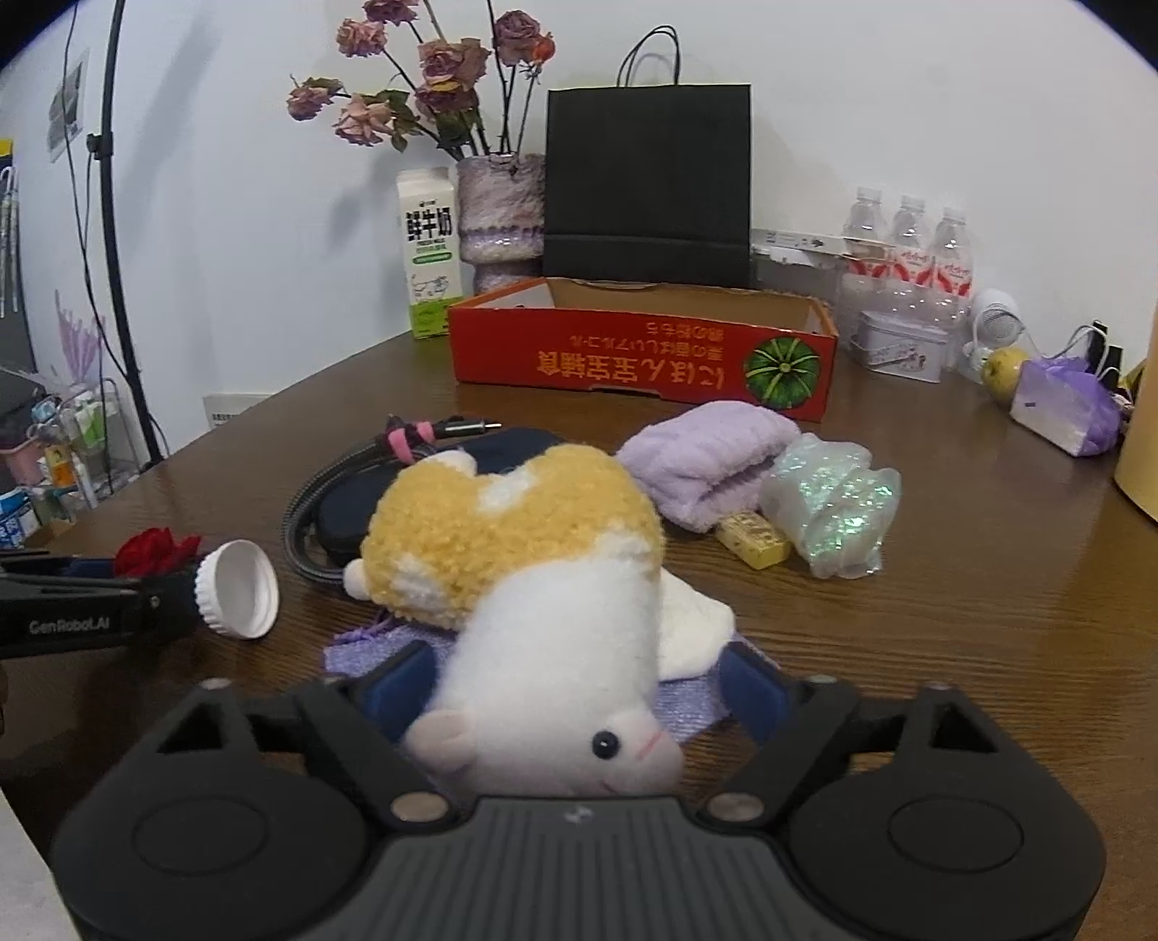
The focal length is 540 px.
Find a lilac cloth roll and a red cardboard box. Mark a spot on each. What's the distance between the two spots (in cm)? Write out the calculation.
Lilac cloth roll: at (701, 465), depth ≈ 23.2 cm
Red cardboard box: at (669, 341), depth ≈ 38.7 cm
Gap in the image plane ≈ 11.3 cm
Depth gap = 38.7 − 23.2 = 15.5 cm
Total distance = √(gap in the image plane² + depth gap²) = √(11.3² + 15.5²) = 19.2 cm
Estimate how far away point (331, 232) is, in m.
0.777
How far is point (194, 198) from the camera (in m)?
0.797
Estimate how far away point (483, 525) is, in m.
0.153
